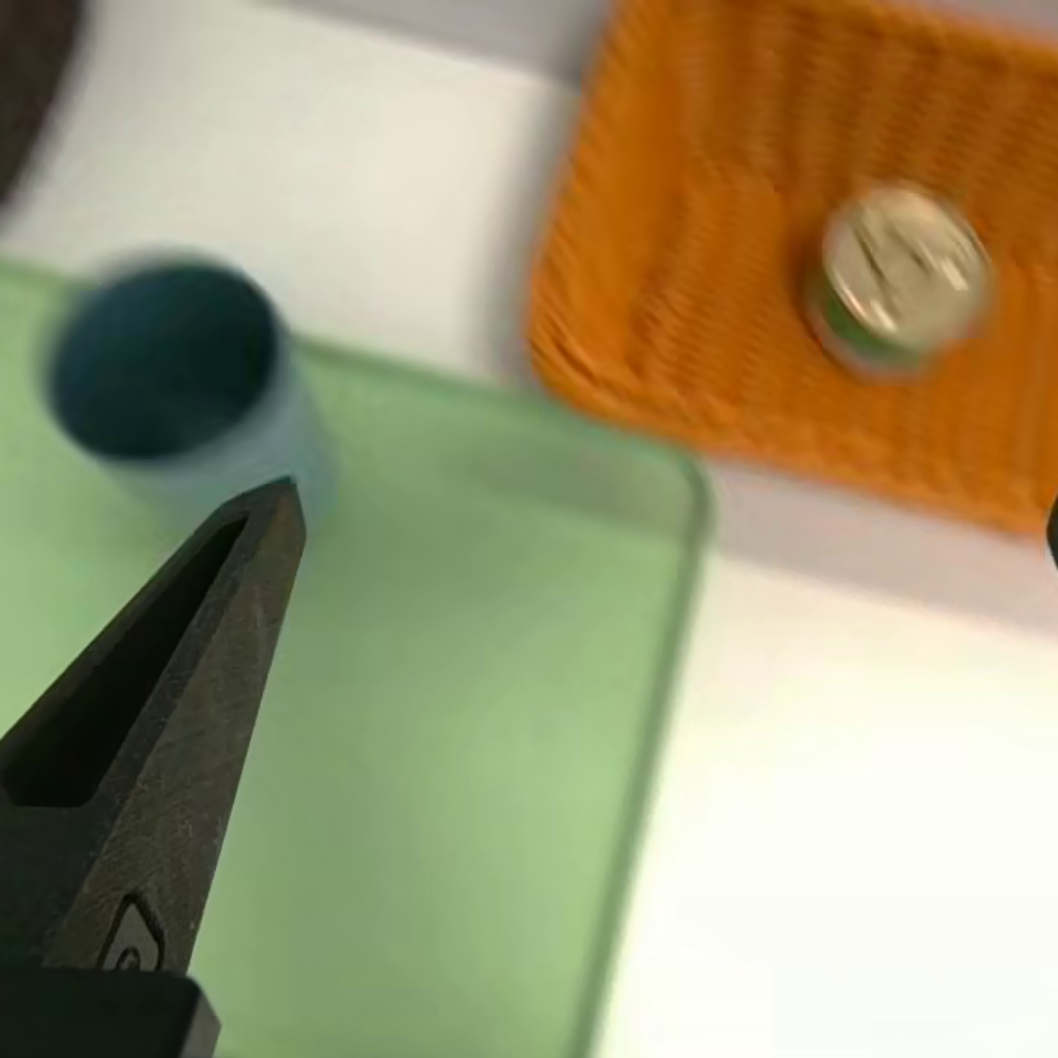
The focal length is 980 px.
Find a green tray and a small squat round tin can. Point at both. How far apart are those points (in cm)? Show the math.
Green tray: pixel (436, 821), depth ≈ 35.7 cm
Small squat round tin can: pixel (900, 289), depth ≈ 38.5 cm
Offset across the image ≈ 26.9 cm
Depth offset = 38.5 − 35.7 = 2.8 cm
Straight-line distance = √(offset across the image² + depth offset²) = √(26.9² + 2.8²) = 27.0 cm
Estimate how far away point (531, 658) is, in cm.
37.7
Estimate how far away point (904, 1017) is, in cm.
35.1
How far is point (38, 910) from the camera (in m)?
0.064
